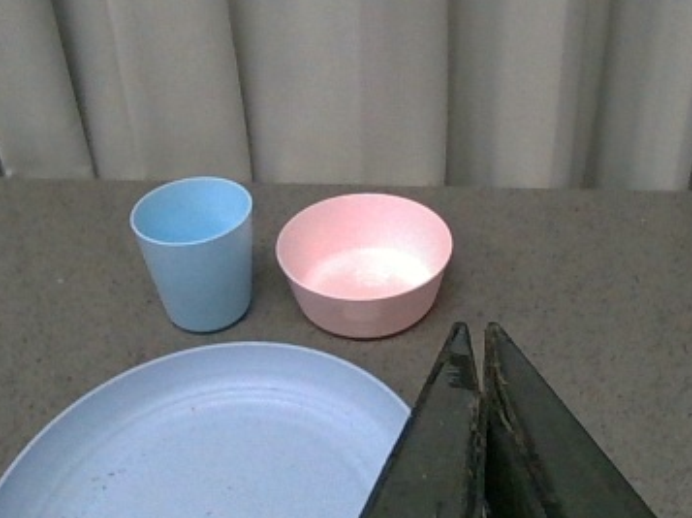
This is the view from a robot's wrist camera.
What's the distance to the bowl from the camera position?
1. 210.3 centimetres
2. 57.6 centimetres
3. 110.1 centimetres
2. 57.6 centimetres
Find the distance between the cup at pixel x=190, y=226 and the bowl at pixel x=363, y=257.
1. 6.4 centimetres
2. 51.6 centimetres
3. 25.8 centimetres
4. 12.9 centimetres
4. 12.9 centimetres
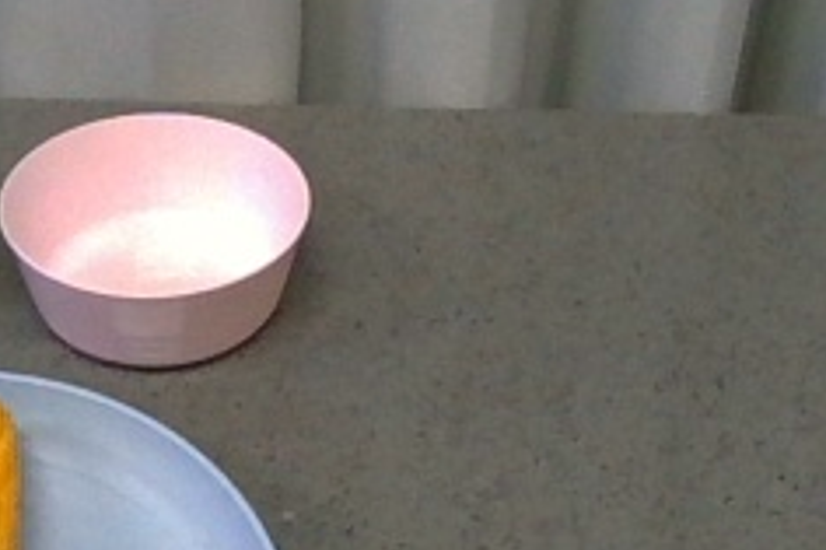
What's the distance to the bowl from the camera position?
1. 58.7 centimetres
2. 27.9 centimetres
1. 58.7 centimetres
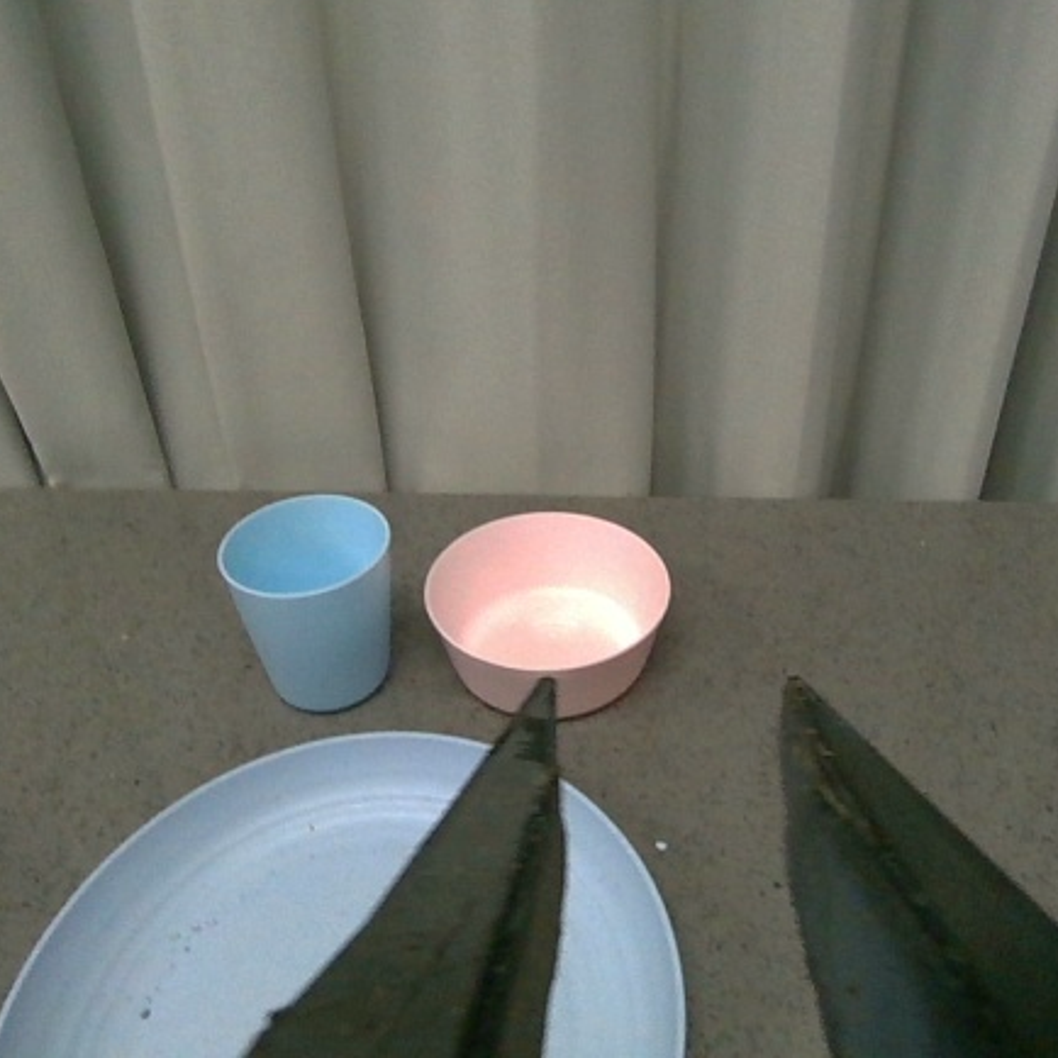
What's the distance to the cup from the camera position?
1. 76.9 centimetres
2. 47.4 centimetres
3. 29.2 centimetres
2. 47.4 centimetres
